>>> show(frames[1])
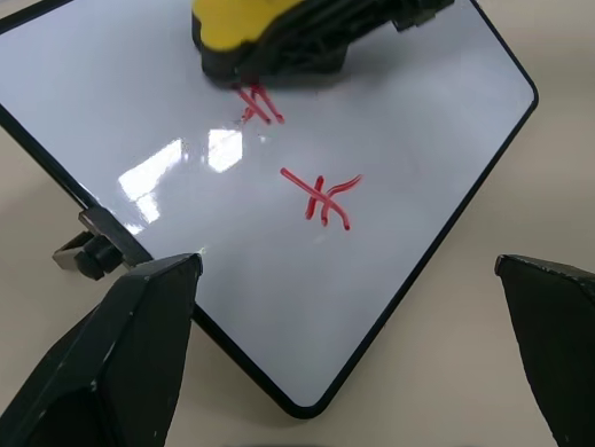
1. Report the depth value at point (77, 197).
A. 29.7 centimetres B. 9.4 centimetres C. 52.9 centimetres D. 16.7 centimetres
D
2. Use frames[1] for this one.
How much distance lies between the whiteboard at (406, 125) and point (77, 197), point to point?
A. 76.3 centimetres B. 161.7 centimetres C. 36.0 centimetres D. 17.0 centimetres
D
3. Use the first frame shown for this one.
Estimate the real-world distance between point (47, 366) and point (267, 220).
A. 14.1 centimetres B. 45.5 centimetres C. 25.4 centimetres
A
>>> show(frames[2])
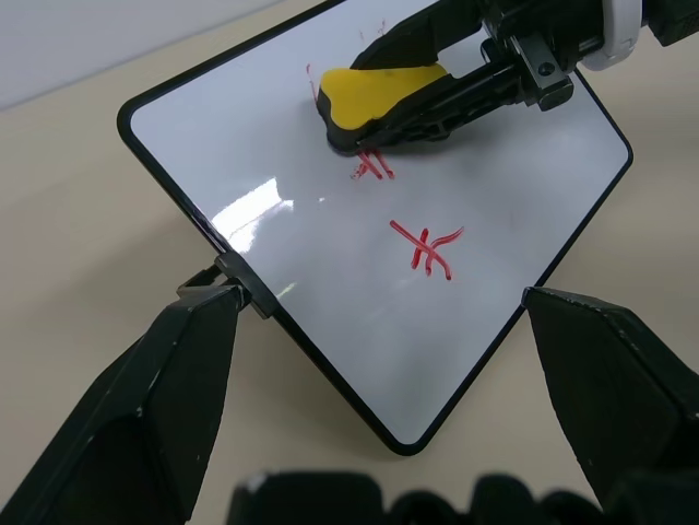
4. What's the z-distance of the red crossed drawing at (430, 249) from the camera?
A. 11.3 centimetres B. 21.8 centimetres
B
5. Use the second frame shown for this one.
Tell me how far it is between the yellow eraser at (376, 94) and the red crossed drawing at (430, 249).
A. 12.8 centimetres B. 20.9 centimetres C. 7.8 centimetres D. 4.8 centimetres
C
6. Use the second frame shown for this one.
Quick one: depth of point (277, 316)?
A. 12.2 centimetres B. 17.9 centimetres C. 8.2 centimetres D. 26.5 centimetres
B
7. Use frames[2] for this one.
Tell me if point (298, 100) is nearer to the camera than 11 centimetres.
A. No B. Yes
A
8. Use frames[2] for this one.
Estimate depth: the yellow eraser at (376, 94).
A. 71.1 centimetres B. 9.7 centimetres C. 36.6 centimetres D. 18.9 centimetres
D
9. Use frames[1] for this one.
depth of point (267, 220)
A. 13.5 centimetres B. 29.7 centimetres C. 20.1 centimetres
C
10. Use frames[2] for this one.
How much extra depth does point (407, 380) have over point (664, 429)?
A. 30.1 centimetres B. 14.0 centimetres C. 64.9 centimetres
B
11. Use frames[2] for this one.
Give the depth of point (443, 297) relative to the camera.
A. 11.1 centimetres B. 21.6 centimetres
B
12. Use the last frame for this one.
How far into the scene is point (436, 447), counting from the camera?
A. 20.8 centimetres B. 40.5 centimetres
A
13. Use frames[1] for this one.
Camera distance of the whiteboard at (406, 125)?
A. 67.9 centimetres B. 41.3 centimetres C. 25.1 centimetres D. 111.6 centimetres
C
